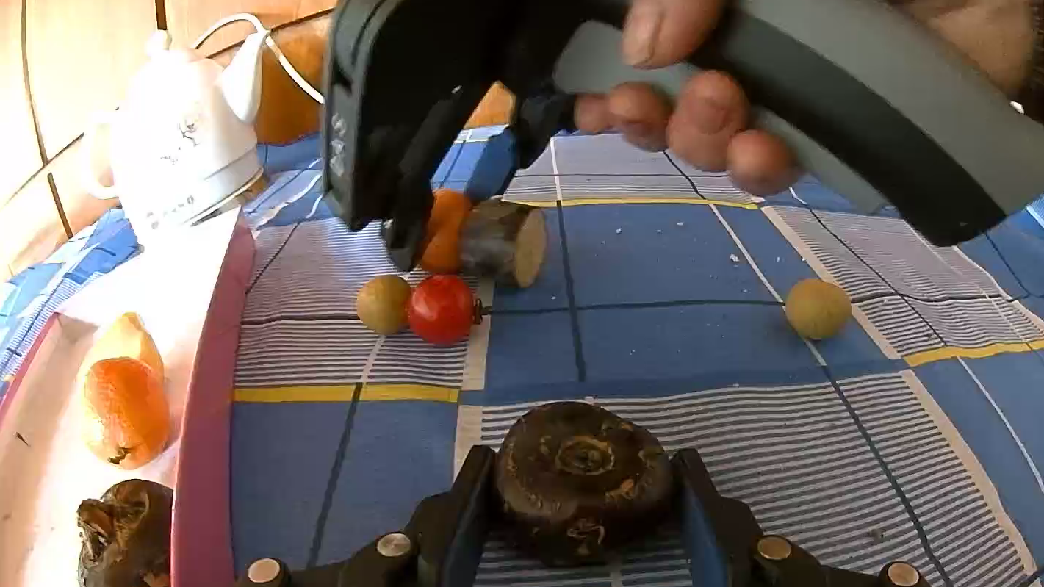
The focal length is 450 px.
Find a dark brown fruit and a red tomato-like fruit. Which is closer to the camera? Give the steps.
Dark brown fruit: at (584, 480), depth ≈ 9.5 cm
Red tomato-like fruit: at (441, 302), depth ≈ 15.4 cm
Compare the depths: 9.5 < 15.4
Closer: dark brown fruit
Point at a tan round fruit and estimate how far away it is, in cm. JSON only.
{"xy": [816, 305], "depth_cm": 15.9}
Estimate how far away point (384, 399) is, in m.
0.139
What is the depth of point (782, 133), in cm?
7.8
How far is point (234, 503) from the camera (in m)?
0.101
